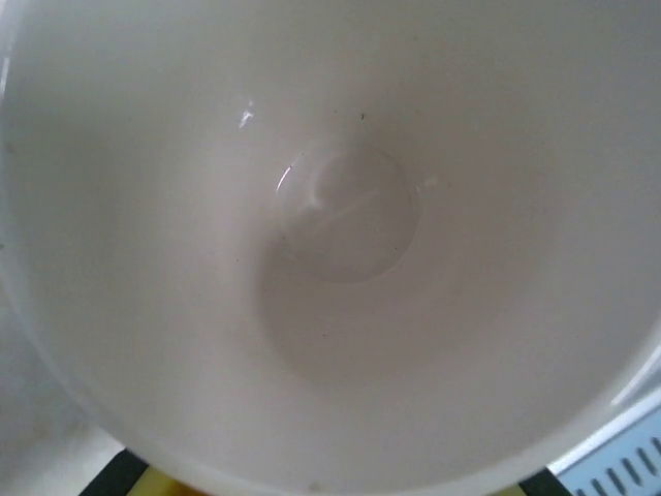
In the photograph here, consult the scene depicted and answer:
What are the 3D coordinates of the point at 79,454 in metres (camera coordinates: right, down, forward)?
(-0.149, 0.124, 0.245)

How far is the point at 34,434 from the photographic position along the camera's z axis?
246mm

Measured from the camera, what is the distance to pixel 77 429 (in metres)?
0.246

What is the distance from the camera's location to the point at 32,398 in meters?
0.248

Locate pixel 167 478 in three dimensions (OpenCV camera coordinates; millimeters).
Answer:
(-21, 31, 55)

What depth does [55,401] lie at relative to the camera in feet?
0.813

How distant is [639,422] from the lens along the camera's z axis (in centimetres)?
24.5

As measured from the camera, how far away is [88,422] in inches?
9.72

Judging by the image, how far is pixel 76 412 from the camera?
247 millimetres

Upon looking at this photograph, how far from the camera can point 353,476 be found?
0.182 feet

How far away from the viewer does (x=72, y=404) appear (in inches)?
9.76

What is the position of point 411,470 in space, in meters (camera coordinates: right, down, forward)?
(0.013, 0.032, 0.058)
